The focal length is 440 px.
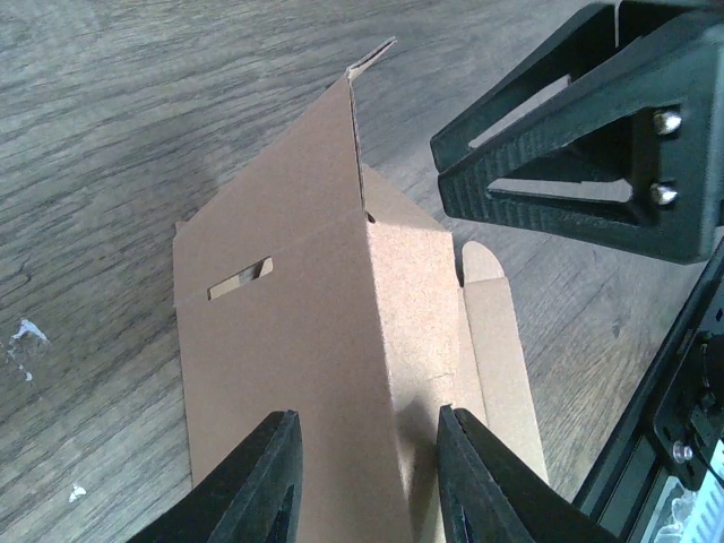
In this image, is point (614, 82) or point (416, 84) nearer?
point (614, 82)

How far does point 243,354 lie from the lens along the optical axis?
0.463ft

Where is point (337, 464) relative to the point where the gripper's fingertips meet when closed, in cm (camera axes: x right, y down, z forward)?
(-0.7, 0.9, 0.8)

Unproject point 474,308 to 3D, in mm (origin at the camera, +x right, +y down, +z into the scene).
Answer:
(67, 20, 273)

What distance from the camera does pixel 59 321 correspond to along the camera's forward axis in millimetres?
173

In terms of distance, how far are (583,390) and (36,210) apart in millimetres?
331

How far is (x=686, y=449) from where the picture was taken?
325mm

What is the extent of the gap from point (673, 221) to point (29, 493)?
0.764ft

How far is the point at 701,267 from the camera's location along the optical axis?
0.43m

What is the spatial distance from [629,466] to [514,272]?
165 millimetres

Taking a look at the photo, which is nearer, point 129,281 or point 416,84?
point 129,281

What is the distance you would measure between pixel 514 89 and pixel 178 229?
0.15 meters

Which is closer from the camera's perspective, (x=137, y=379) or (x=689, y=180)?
(x=689, y=180)

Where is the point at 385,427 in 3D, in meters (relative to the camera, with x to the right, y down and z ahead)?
(0.004, 0.031, 0.091)

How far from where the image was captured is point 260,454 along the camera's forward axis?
0.07 meters

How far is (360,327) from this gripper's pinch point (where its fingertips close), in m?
0.02

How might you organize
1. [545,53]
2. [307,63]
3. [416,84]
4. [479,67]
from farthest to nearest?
[479,67], [416,84], [307,63], [545,53]

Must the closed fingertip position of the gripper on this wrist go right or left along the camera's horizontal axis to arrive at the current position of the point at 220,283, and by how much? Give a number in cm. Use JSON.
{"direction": "left", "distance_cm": 5.2}

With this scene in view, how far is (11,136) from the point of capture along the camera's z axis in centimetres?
17.9

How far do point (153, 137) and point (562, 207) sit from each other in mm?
180

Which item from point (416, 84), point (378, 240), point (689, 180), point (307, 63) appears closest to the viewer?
point (378, 240)

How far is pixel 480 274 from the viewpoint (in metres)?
0.28

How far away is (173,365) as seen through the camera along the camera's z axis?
0.622 feet

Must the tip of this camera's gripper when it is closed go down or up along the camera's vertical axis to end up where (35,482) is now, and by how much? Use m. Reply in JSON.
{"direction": "down", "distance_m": 0.041}

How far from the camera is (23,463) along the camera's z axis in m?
0.16

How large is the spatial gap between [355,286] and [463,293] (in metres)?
0.18

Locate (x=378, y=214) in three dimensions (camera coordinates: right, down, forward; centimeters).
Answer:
(0.3, -1.4, 9.9)
